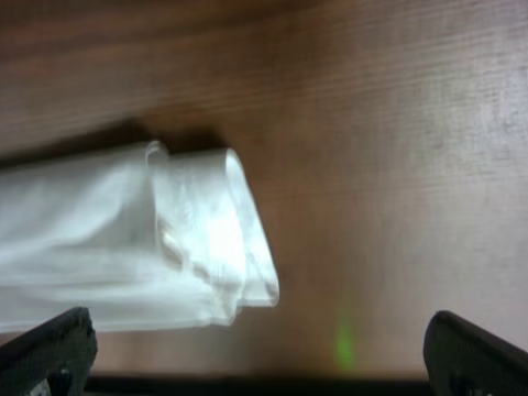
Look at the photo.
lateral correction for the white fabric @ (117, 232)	left: 0.058 meters
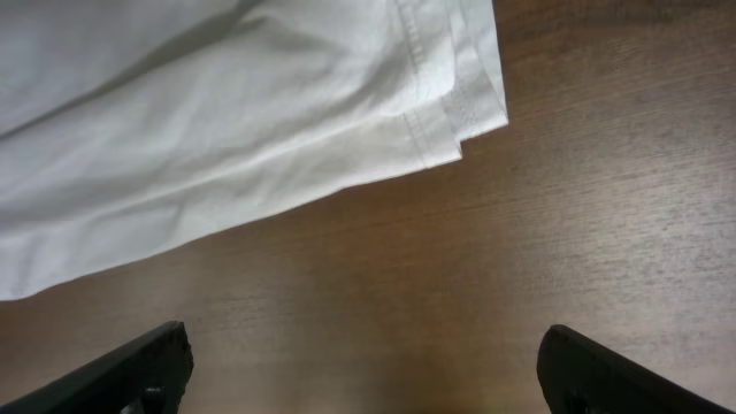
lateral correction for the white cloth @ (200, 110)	left: 0.100 meters
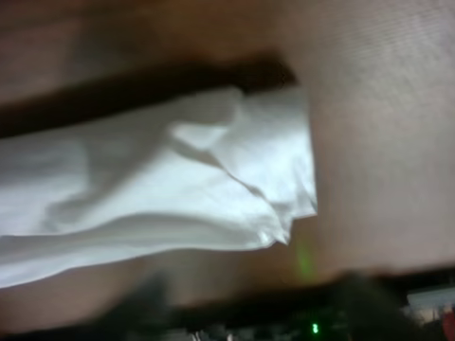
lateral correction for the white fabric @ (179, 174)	left: 0.034 meters
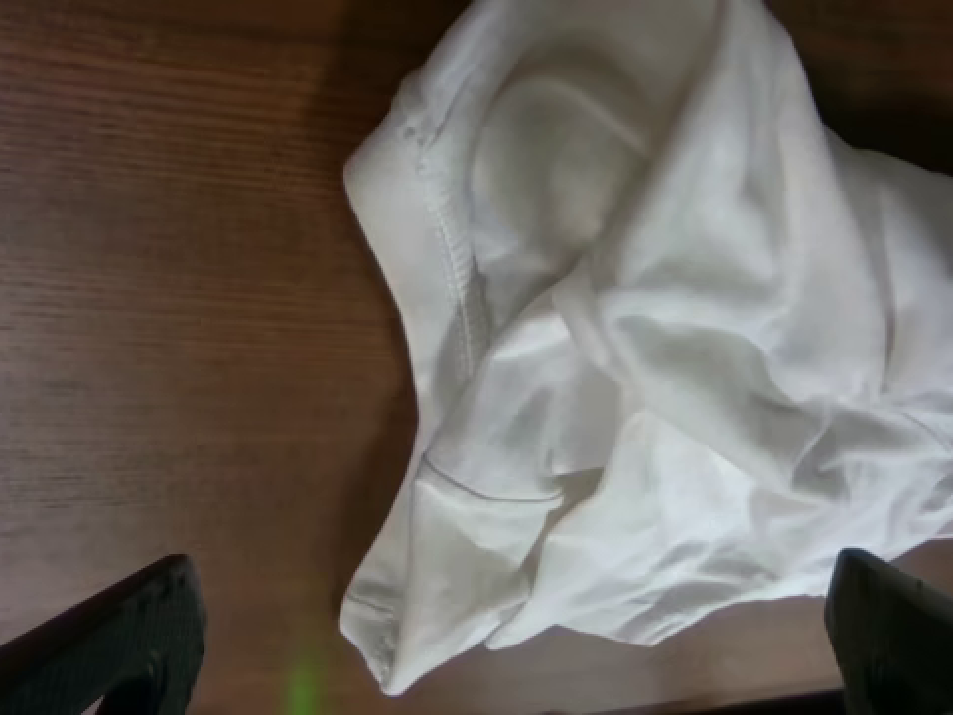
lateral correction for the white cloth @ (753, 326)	right: 0.054 meters
